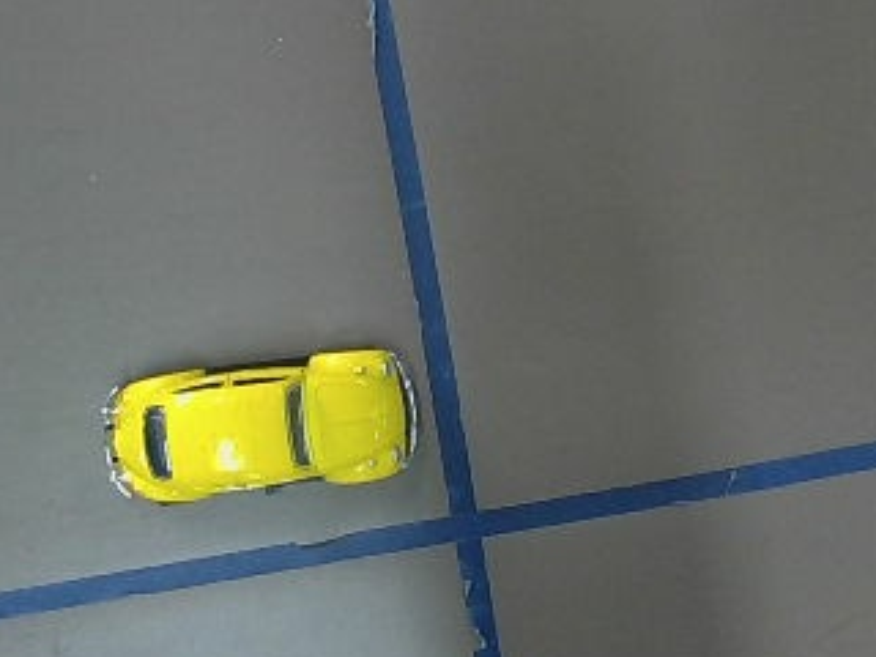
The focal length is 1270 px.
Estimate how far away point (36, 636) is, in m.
0.468
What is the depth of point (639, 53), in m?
0.454
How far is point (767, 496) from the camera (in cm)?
46.3
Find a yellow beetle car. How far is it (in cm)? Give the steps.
Position in the image: (195, 433)
Endpoints: (108, 444), (413, 410)
Size in the image = sqrt((413 - 108)^2 + (444 - 410)^2) = 307 px
Actual size ≈ 10.9 cm
Depth = focal length * actual size / size in the image = 1270 * 10.9 / 307 = 45.1 cm
